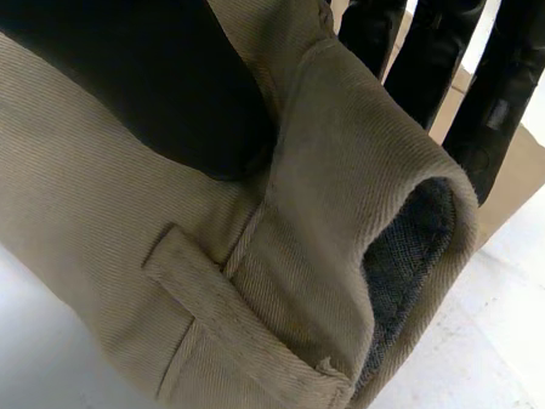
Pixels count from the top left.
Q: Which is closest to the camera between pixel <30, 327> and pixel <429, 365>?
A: pixel <30, 327>
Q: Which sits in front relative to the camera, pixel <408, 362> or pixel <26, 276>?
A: pixel <26, 276>
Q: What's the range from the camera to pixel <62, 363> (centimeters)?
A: 13.8
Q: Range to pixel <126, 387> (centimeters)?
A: 14.1
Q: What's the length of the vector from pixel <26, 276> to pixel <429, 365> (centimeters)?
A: 15.1
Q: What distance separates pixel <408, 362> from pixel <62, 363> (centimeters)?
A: 12.5
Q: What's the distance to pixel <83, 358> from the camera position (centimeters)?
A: 14.1
